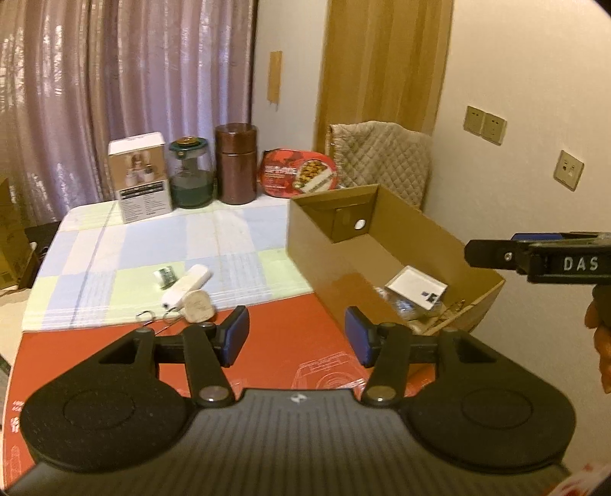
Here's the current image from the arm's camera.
What depth does the camera see the point at (x=276, y=31) at? Tell me briefly.
Answer:
93.4 cm or so.
Does the point at (x=78, y=170) fall at a range of less than 200 cm from the camera?
Answer:
yes
I'd like to know the distance between the point at (x=425, y=232) and the point at (x=454, y=185). Tell me briefly.
Answer:
Somewhere around 58.4 cm.
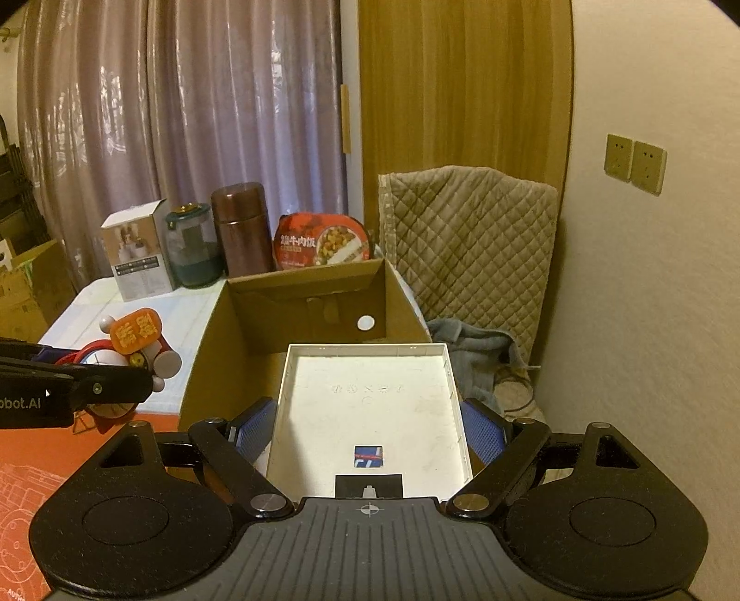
What depth does the camera see the point at (x=413, y=117) at? Tell me briefly.
Answer:
61.9 cm or so.
Does the point at (x=384, y=429) fall at a range of less than 8.6 cm from the camera?
Answer:
no
I'd like to know the distance between the point at (x=240, y=90) and the point at (x=413, y=117). Tell me briefly.
Answer:
Somewhere around 101.1 cm.
